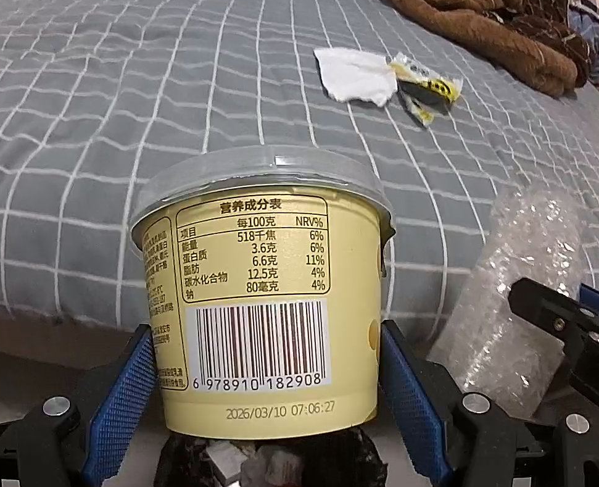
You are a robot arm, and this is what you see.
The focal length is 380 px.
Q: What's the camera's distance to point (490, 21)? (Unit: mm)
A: 644 mm.
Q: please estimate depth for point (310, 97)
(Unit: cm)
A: It's 38.5 cm away.
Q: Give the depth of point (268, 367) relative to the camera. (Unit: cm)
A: Somewhere near 8.4 cm.
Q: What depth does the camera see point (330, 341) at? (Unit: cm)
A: Looks like 8.9 cm.
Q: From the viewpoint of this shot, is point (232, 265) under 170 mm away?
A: Yes.
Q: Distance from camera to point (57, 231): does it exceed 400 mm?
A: No.
